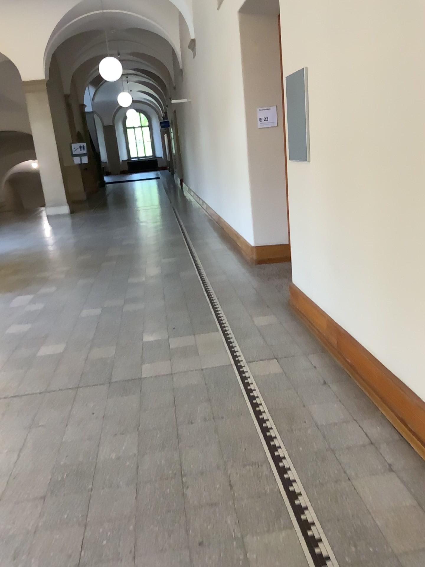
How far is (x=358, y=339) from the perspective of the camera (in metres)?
2.74

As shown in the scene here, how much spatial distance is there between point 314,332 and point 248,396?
91 cm

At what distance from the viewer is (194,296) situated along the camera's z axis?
179 inches

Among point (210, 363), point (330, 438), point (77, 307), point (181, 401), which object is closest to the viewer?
point (330, 438)

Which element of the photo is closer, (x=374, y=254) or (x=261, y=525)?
(x=261, y=525)

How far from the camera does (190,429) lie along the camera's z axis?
8.02ft

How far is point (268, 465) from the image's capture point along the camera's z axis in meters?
2.12

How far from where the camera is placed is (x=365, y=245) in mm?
2482

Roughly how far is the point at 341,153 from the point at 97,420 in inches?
79.0

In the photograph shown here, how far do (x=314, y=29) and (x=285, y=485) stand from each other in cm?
254

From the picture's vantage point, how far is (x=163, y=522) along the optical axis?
1.86 meters

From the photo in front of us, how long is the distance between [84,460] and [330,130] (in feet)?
7.30

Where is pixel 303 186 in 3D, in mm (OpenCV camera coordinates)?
(660, -656, 3395)

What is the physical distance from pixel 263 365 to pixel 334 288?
678mm

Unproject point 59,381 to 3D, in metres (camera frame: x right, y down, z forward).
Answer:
(-1.00, 0.68, 3.10)

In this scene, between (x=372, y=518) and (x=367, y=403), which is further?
(x=367, y=403)

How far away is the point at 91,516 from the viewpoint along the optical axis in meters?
1.92

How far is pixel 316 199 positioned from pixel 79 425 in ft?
6.67

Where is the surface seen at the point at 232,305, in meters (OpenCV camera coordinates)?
(0.19, 0.25, 4.22)

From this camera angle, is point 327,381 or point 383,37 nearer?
point 383,37

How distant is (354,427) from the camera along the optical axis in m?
2.34

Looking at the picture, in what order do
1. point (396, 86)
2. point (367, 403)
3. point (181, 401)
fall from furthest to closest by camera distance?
point (181, 401) → point (367, 403) → point (396, 86)

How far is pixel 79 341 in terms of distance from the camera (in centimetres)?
375
